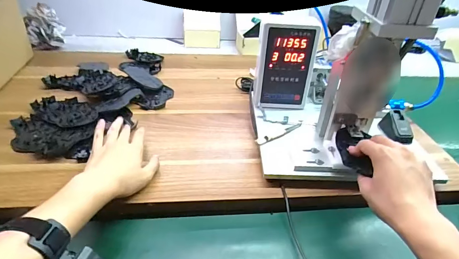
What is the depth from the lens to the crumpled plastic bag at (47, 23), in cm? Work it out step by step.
Edges: (43, 3), (43, 50)
Actual size across the line of sight ~ 14.3 cm
Apparent size = 50 - 3 = 47 px
Focal length ~ 310 px
Depth = focal length * actual size / apparent size = 310 * 14.3 / 47 = 94.3 cm
